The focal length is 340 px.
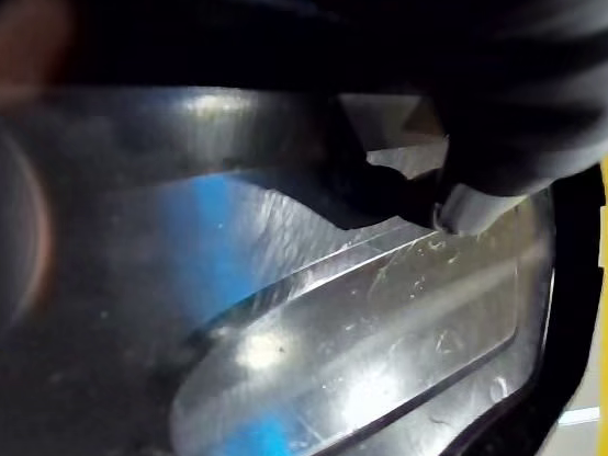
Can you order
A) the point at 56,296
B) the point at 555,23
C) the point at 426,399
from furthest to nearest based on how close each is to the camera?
1. the point at 426,399
2. the point at 56,296
3. the point at 555,23

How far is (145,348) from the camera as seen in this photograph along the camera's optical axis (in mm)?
80

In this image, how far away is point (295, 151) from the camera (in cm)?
10.0

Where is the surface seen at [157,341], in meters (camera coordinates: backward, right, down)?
(-0.081, -0.035, 0.028)

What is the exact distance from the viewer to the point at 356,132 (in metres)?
0.110

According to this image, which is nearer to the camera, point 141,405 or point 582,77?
point 582,77

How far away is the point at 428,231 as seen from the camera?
0.131m

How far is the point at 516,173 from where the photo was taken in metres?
0.073

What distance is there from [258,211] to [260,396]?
0.054 m

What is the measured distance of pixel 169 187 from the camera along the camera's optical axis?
0.082 meters

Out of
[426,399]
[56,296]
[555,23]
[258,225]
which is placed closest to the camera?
[555,23]

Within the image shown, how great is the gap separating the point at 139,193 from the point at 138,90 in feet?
0.072

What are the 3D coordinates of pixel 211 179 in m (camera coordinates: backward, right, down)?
(-0.087, -0.023, -0.012)

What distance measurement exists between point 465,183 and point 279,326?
6.3cm

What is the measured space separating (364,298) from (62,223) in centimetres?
8.9

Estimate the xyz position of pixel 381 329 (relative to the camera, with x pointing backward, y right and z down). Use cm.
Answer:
(-12.4, 2.8, 3.7)

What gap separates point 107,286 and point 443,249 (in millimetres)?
119

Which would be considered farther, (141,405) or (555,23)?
(141,405)

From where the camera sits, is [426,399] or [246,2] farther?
[426,399]

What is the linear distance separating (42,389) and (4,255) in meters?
0.028

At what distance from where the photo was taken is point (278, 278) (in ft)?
0.326

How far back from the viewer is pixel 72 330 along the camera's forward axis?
0.235 ft

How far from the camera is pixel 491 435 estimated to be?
0.470 feet
